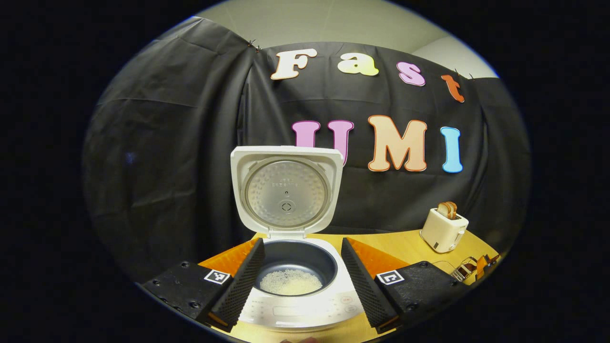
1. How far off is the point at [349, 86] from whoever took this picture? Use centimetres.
About 61.0 centimetres.
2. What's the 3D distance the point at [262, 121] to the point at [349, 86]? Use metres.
It comes to 0.486 metres.
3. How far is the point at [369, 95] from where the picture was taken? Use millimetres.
Approximately 592 millimetres.
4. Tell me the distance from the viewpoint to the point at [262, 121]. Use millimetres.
Approximately 726 millimetres.
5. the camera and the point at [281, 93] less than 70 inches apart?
yes
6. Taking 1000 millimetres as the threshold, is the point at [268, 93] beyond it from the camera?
no
